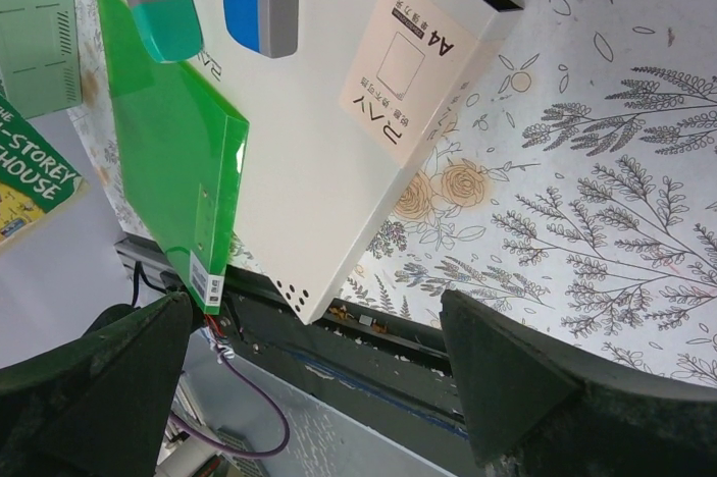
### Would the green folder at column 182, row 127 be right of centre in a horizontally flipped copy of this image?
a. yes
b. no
a.

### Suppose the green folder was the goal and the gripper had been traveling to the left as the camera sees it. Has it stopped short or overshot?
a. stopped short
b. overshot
a.

